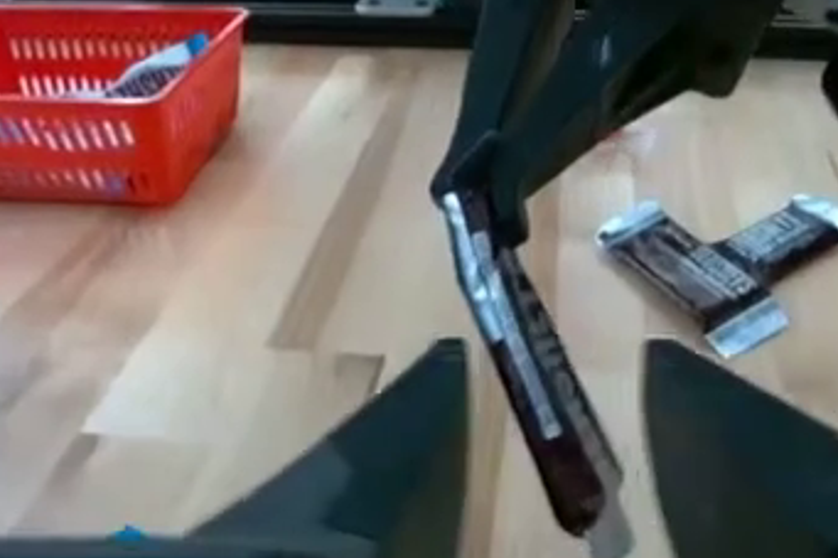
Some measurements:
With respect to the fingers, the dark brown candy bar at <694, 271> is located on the right.
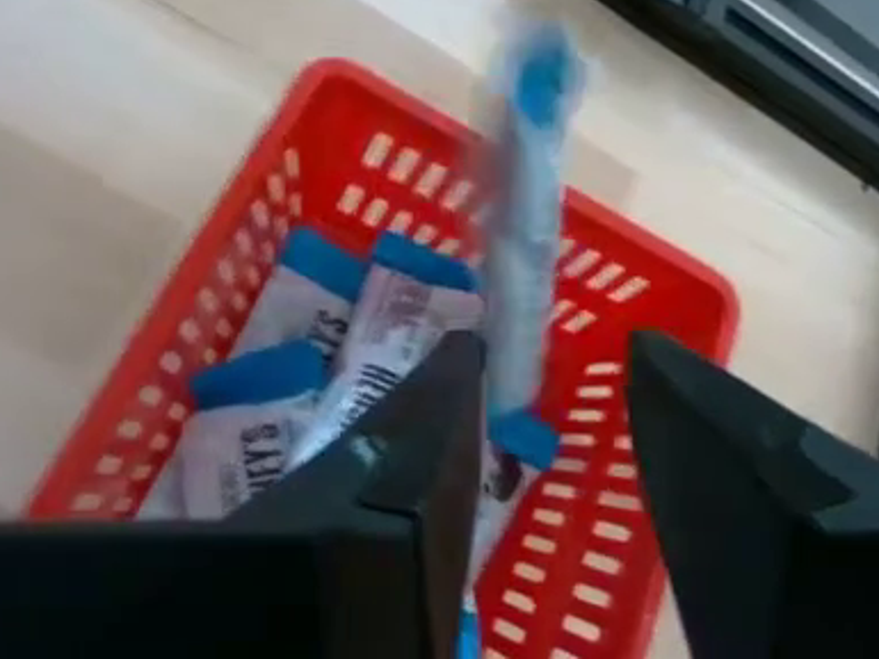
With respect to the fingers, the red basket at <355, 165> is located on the left.
